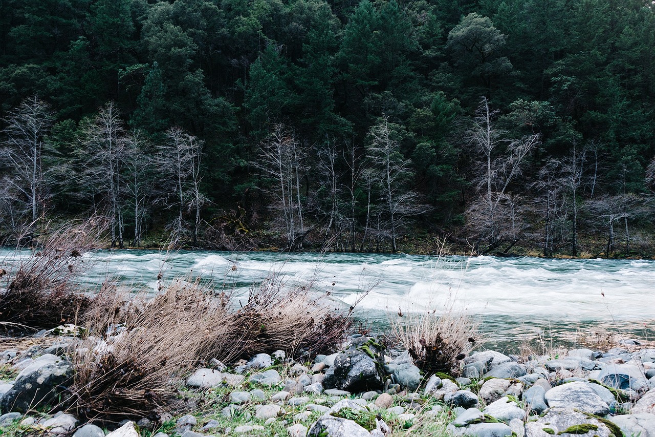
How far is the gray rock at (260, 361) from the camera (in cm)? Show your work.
Endpoints: (246, 364), (271, 360)
Actual span ≈ 32.5 cm
Span in pixels = √((271 - 246)² + (364 - 360)²) = 25 px
Focal length ≈ 360 px
Distance = focal length · actual span / span in pixels = 360 · 32.5 / 25 = 468.0 cm
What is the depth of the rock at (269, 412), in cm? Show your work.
Endpoints: (255, 413), (280, 408)
Actual span ≈ 22.0 cm
Span in pixels = √((280 - 255)² + (413 - 408)²) = 25 px
Distance = focal length · actual span / span in pixels = 360 · 22.0 / 25 = 316.8 cm
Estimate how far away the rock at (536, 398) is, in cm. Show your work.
Endpoints: (529, 388), (545, 409)
Actual span ≈ 23.9 cm
Span in pixels = √((545 - 529)² + (409 - 388)²) = 26 px
Distance = focal length · actual span / span in pixels = 360 · 23.9 / 26 = 330.9 cm
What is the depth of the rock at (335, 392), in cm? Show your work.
Endpoints: (323, 391), (350, 392)
Actual span ≈ 28.5 cm
Span in pixels = √((350 - 323)² + (392 - 391)²) = 27 px
Distance = focal length · actual span / span in pixels = 360 · 28.5 / 27 = 380.0 cm
